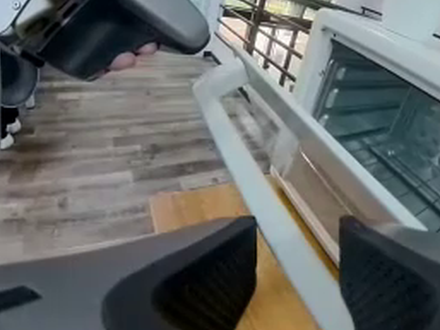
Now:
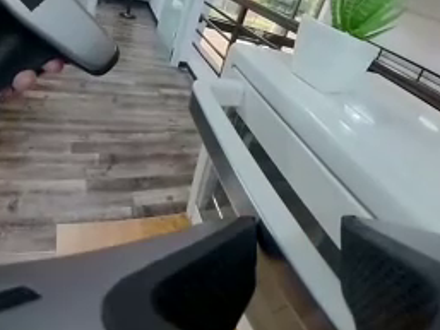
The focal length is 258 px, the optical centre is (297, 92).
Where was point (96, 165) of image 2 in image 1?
[139, 156]
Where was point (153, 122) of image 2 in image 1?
[188, 110]
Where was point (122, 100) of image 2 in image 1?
[155, 92]
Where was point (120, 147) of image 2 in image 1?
[160, 137]
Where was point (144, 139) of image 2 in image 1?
[183, 127]
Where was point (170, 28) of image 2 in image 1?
hidden
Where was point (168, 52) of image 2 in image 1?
hidden
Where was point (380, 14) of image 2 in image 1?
out of view
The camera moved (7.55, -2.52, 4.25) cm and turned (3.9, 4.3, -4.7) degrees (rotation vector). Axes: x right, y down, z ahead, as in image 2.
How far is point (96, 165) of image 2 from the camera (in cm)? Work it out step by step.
In image 1: (139, 156)
Lens distortion: too large to triangulate
Estimated depth ≈ 119.2 cm
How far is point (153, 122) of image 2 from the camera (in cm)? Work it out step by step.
In image 1: (188, 110)
Lens distortion: too large to triangulate
Estimated depth ≈ 176.3 cm
